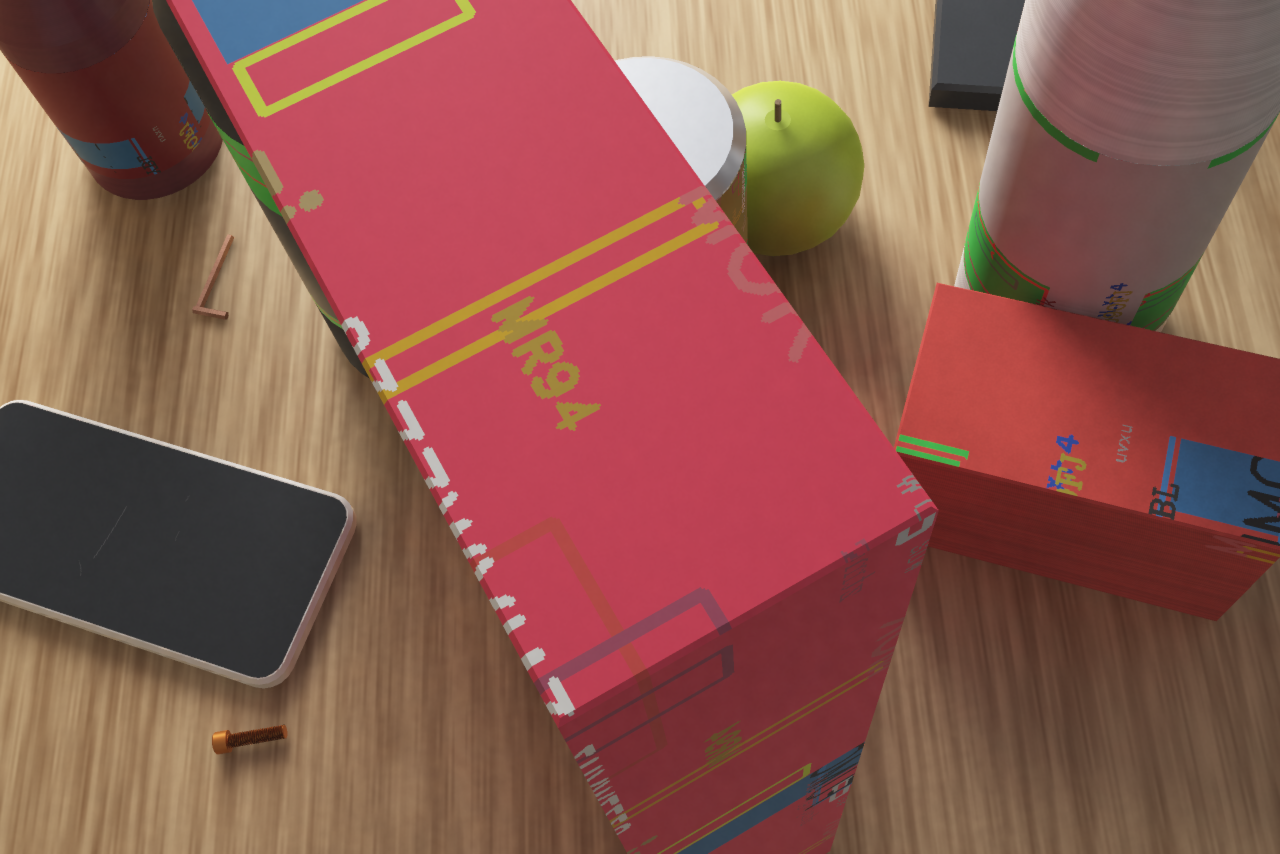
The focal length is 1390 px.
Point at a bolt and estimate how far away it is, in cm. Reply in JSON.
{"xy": [246, 738], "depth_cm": 47.9}
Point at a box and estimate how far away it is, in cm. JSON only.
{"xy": [1096, 451], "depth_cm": 43.1}
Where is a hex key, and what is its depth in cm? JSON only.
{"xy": [211, 282], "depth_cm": 56.4}
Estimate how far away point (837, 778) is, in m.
0.33
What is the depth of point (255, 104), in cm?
22.2
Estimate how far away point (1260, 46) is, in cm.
34.3
